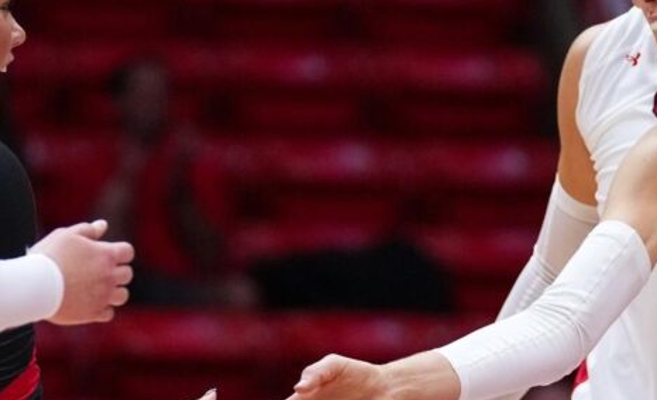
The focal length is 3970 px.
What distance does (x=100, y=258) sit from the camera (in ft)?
15.0

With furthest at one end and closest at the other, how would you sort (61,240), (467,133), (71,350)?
(467,133) > (71,350) > (61,240)

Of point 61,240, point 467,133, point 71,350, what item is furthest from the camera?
point 467,133

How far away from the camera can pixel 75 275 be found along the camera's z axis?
4.52m

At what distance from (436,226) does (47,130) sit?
1531mm

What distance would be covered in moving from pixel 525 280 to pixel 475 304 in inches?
320

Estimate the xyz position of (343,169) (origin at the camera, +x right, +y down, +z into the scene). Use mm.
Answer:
(56, -115, 15008)

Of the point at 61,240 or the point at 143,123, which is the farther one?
the point at 143,123

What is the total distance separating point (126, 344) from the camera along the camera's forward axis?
13300 millimetres

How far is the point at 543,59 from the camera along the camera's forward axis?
16090 millimetres

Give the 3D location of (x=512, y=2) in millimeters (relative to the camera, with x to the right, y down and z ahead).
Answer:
(771, -830, 16606)

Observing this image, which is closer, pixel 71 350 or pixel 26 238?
pixel 26 238

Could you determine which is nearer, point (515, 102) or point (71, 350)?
point (71, 350)

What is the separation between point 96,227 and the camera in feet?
15.2

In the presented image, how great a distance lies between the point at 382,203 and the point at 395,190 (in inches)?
2.8

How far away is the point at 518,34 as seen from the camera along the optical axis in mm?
16591

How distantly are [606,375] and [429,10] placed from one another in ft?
34.5

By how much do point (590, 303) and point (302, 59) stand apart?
34.1ft

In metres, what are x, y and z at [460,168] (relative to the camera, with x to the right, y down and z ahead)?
(0.50, -0.12, 15.12)

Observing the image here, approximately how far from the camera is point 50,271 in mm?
4412

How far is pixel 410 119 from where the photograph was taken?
15.7 metres

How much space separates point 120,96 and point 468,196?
1918mm

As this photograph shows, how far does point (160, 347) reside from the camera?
13.3 m
